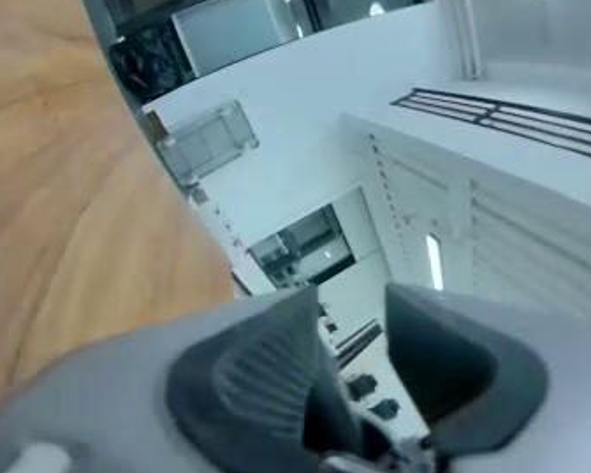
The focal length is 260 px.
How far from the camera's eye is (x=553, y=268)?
149.7 cm

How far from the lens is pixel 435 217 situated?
2.765m

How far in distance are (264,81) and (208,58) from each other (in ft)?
2.565

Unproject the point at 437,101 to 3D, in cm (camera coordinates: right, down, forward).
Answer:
(167.3, -155.3, 255.1)

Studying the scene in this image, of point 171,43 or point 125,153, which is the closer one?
point 125,153

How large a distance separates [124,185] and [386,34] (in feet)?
11.214

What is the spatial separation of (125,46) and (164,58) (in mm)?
427

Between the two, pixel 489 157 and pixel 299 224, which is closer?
pixel 489 157

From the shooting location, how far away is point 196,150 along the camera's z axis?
277.9 centimetres

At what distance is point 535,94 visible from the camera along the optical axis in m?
1.875

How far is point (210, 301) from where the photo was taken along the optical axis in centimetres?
70.1

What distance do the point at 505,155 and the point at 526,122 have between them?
2.813 feet

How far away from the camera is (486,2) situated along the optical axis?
6.550ft

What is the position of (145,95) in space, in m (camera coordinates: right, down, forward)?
(-1.642, -1.353, 2.393)

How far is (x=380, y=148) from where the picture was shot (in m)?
3.080

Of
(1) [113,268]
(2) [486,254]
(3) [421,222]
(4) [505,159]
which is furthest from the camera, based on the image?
(3) [421,222]

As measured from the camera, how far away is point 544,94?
1.806 metres

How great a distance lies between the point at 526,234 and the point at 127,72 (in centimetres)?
394.4

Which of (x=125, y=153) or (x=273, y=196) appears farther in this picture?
(x=273, y=196)

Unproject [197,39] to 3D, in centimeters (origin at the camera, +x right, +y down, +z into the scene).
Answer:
(-124.2, -216.7, 247.4)

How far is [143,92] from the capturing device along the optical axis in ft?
7.757

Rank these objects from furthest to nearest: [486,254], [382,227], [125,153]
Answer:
1. [382,227]
2. [486,254]
3. [125,153]

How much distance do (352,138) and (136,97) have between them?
2601mm
